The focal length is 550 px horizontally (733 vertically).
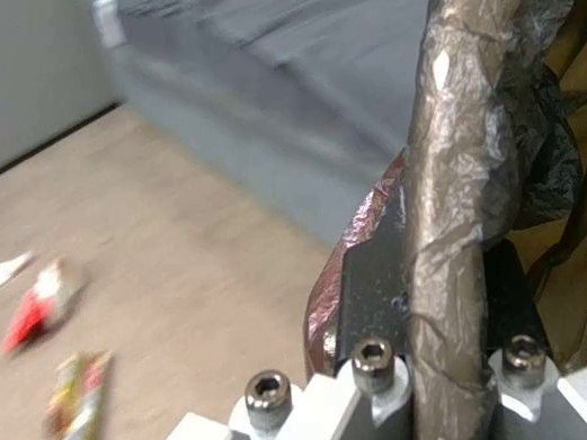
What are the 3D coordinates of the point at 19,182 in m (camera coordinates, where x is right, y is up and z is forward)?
(-0.602, 0.065, 1.321)

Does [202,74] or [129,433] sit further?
[202,74]

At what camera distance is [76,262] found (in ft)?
3.286

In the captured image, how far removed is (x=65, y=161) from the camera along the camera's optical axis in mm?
1337

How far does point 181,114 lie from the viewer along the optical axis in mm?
1045

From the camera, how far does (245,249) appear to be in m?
0.904

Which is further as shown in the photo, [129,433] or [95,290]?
[95,290]

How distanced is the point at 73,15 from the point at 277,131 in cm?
93.1

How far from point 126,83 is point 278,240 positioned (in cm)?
51.2

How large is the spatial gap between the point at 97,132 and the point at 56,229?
0.348 m

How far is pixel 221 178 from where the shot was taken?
1059 mm

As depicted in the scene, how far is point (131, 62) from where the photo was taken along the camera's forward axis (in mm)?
1118

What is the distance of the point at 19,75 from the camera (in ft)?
4.748

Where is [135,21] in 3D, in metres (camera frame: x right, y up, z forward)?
(-0.278, 0.268, 1.024)

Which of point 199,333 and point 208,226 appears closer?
point 199,333

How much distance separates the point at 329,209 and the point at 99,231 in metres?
0.490

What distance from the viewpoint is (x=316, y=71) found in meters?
0.641

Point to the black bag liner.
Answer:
(469, 146)
